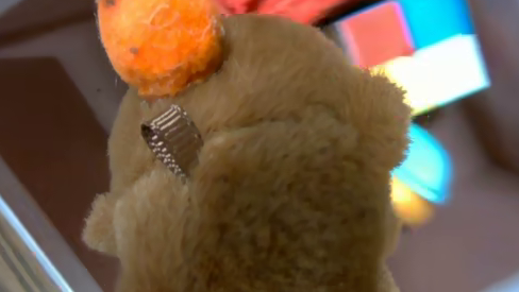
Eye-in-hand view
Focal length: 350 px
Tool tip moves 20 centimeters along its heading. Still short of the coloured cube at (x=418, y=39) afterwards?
no

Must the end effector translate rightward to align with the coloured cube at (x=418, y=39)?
yes

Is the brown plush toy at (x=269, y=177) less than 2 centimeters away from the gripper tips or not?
no

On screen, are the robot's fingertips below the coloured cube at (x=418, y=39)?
yes

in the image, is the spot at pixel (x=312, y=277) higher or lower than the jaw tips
lower

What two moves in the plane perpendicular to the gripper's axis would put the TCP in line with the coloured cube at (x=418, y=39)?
right by 6.9 centimeters and up by 3.5 centimeters

